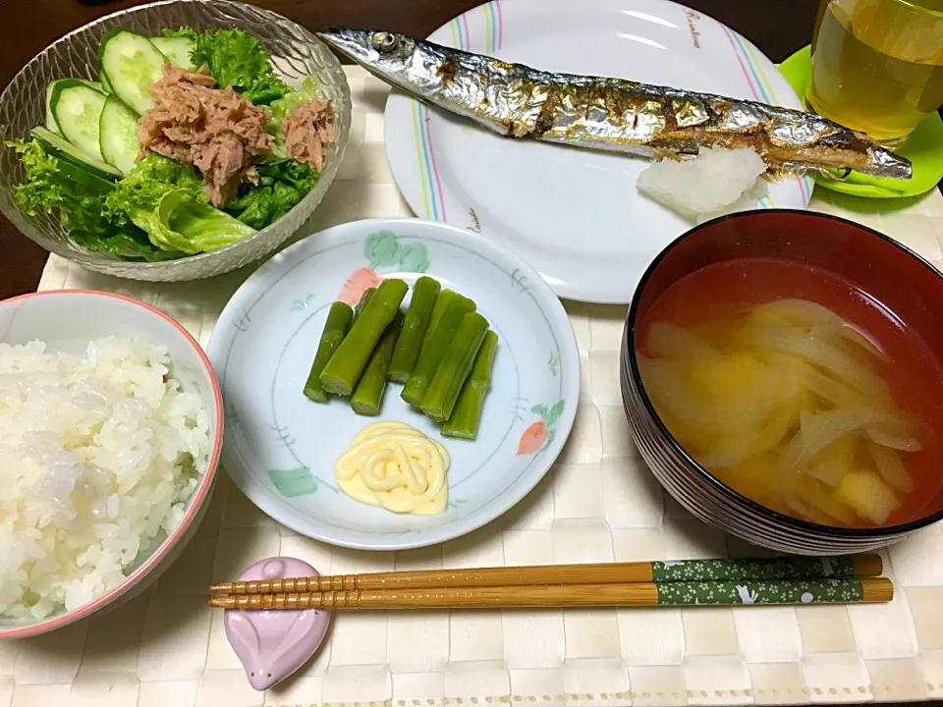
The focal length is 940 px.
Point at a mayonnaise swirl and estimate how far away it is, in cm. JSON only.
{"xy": [395, 469], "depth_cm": 33.5}
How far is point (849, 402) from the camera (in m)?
0.299
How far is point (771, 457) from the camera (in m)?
0.290
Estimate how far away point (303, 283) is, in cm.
37.4
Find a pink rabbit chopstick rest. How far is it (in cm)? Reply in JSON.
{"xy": [275, 628], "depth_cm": 29.8}
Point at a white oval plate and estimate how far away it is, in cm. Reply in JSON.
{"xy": [317, 434], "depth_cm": 34.9}
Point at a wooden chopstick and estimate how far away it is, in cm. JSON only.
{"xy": [578, 597], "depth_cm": 30.5}
